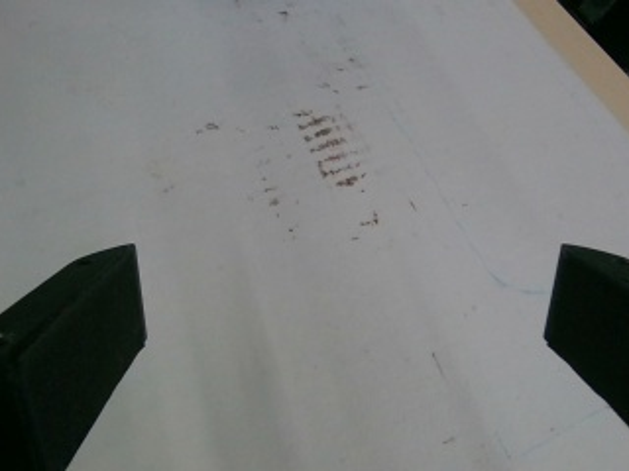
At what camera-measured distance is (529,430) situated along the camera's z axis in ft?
0.776

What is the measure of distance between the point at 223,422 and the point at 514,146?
0.290 metres

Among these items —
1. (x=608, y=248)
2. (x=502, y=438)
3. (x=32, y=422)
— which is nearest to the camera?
(x=32, y=422)

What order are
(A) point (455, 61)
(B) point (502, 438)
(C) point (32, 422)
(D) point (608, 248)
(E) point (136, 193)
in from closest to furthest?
(C) point (32, 422) < (B) point (502, 438) < (E) point (136, 193) < (D) point (608, 248) < (A) point (455, 61)

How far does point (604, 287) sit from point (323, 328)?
0.176 metres

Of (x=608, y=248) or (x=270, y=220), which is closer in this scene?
(x=270, y=220)

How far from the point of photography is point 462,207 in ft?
0.990

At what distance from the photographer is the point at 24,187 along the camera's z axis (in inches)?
9.98

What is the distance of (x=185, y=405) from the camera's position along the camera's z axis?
0.700 feet

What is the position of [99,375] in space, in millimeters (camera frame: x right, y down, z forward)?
(-38, 25, 75)

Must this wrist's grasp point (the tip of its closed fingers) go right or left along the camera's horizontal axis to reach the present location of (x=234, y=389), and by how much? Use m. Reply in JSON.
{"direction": "left", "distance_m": 0.048}

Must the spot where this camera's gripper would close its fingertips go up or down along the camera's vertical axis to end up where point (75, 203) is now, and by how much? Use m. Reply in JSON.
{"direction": "up", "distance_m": 0.026}

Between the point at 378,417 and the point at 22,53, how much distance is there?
0.341 metres

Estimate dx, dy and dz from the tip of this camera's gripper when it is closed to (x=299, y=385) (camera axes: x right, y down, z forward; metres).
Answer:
(-0.015, 0.074, 0.114)

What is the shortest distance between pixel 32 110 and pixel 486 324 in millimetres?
324

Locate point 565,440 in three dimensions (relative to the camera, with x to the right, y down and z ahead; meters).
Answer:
(0.139, 0.114, 0.238)

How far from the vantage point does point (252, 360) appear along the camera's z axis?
0.229 meters

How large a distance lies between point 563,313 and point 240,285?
0.183m

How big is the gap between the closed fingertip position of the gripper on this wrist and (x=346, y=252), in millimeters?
158

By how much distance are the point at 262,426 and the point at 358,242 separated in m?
0.123

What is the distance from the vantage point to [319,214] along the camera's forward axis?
10.98 inches

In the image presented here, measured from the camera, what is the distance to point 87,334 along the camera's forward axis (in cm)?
7.2

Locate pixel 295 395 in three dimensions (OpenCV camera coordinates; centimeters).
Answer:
(-1.0, 8.4, 22.5)

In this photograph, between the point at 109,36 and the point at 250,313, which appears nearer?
the point at 250,313

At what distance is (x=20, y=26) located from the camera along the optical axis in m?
0.312

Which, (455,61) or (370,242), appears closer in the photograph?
(370,242)

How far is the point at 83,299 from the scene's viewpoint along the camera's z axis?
0.231 ft
